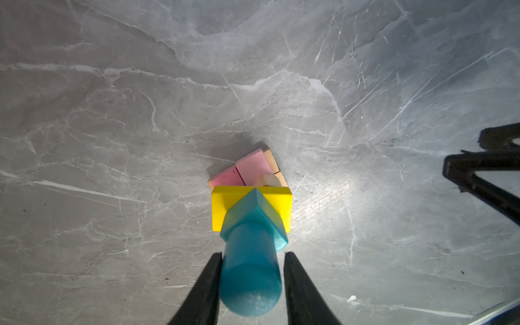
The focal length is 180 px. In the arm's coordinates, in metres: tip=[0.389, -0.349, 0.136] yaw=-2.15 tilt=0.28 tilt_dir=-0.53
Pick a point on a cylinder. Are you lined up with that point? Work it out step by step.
Cylinder: at (250, 275)
Spot straight below the gripper: (251, 264)
Offset right in the image ≈ -0.001 m
Offset up in the image ≈ 0.009 m (measured in the arm's xy plane; from this camera angle, the point appears below the landing spot)
Image right, in the arm's axes = (cos(yaw), sin(yaw)) = (cos(-2.15), sin(-2.15)) = (-0.547, -0.837)
Image up, in the arm's axes = (-sin(yaw), cos(yaw)) = (0.837, -0.547)
Move = offset right × image right + offset up × image up = -0.001 × (-0.547, -0.837) + 0.009 × (0.837, -0.547) = (0.008, -0.004) m
Target = tip + move = (0.389, -0.349) + (0.008, -0.004) = (0.397, -0.353) m
Length of the move = √(0.008² + (-0.004)²) = 0.009 m
Lined up (within 0.02 m)? 0.009 < 0.02, so yes
